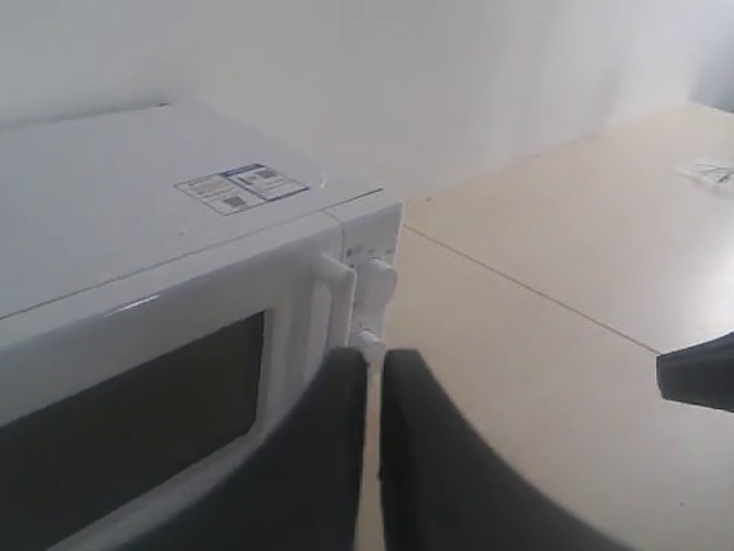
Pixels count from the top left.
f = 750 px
Operator: Does point (702, 493) sit beyond the 20 inches mark from the camera? Return a boolean.
Robot: true
Operator: How far does the camera sit from point (373, 82)? Roughly is fine.
Robot: approximately 40 inches
Operator: What distance separates point (689, 184) from point (692, 548)? Roughly is fine.
Robot: approximately 37 inches
Operator: Estimate the camera's range to point (692, 548). Roughly is fine.
Robot: approximately 26 inches
